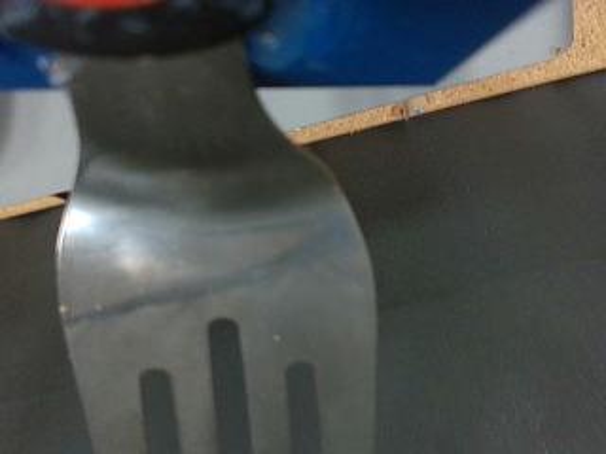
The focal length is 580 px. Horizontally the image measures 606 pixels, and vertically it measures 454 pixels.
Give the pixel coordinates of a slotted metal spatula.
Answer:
(213, 284)

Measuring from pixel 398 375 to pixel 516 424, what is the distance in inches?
2.39

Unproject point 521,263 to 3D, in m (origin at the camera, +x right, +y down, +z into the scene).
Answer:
(0.118, 0.022, 0.327)

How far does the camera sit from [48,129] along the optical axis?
0.197 meters

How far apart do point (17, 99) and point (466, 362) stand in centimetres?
22.8

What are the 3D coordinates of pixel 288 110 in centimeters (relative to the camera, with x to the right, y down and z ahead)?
(-0.8, -3.8, 19.5)

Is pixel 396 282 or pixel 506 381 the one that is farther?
pixel 396 282

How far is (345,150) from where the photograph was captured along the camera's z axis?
0.467 metres

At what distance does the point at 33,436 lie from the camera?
0.347 meters

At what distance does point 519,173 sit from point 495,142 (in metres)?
0.041

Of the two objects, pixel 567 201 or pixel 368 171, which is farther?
pixel 368 171

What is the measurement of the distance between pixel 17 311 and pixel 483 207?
0.349m

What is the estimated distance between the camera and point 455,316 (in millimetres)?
314

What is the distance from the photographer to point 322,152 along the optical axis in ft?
1.560

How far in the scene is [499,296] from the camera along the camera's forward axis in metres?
0.315

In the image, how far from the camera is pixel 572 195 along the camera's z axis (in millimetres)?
356

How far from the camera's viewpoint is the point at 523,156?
0.397 m

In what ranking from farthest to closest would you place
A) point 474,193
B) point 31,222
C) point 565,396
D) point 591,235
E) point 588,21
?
point 31,222 > point 588,21 > point 474,193 > point 591,235 > point 565,396
